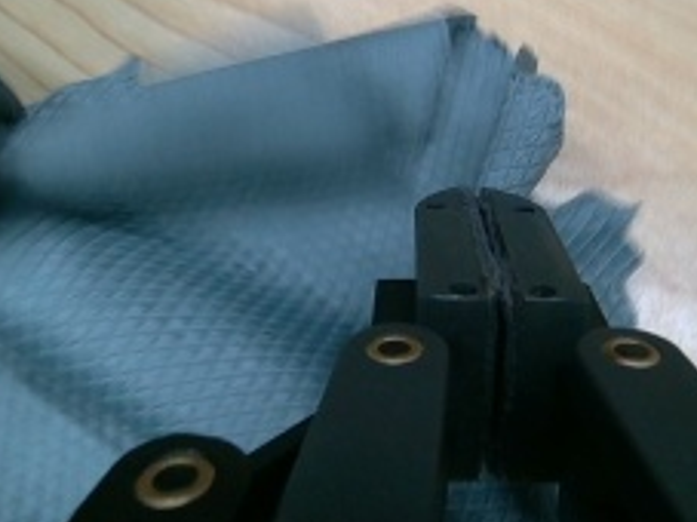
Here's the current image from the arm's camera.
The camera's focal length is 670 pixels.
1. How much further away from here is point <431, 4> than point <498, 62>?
25 mm
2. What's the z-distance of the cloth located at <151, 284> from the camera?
99 mm
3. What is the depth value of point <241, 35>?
146 mm
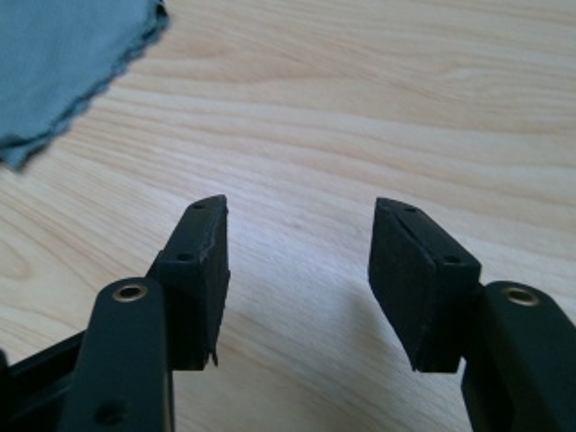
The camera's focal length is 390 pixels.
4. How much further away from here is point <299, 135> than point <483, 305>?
86 mm
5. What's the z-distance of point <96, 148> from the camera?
154 mm
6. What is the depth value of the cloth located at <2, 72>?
182 mm
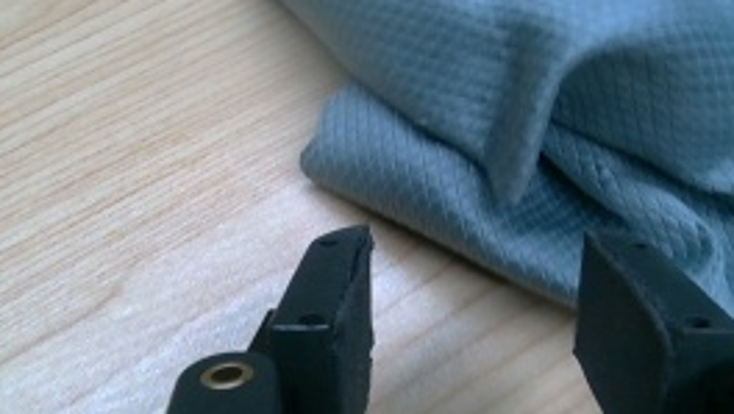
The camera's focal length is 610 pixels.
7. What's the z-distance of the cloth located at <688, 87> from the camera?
105 mm
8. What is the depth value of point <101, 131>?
153 mm
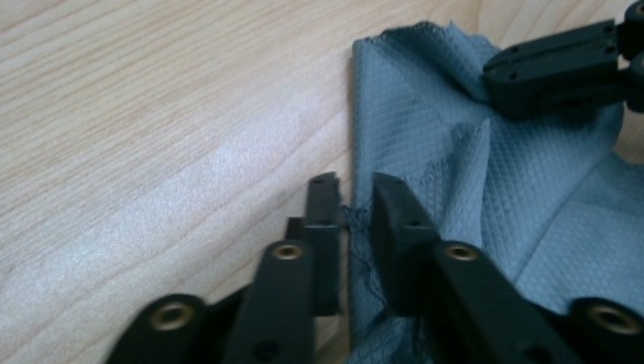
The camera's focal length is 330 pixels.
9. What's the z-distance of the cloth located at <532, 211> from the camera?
103 mm
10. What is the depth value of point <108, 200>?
104 mm
